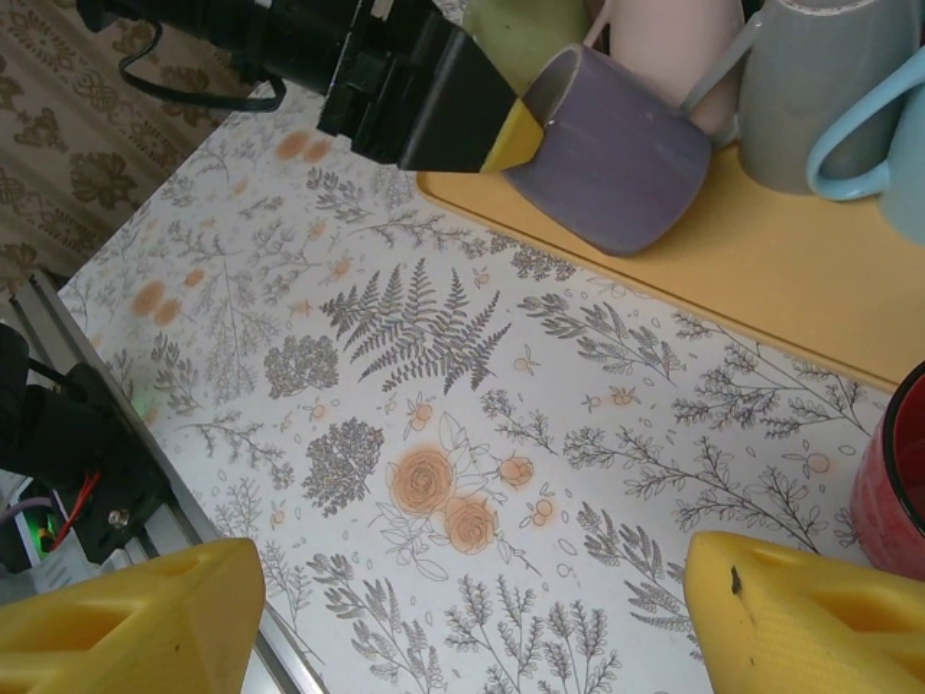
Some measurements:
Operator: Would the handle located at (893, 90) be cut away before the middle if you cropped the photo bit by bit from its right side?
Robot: yes
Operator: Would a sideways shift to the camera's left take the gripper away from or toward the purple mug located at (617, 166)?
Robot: away from
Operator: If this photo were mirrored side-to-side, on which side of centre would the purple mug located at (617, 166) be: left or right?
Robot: left
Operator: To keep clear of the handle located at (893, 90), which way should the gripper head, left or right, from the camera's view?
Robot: left
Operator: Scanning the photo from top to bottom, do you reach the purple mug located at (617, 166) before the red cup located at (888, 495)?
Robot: yes
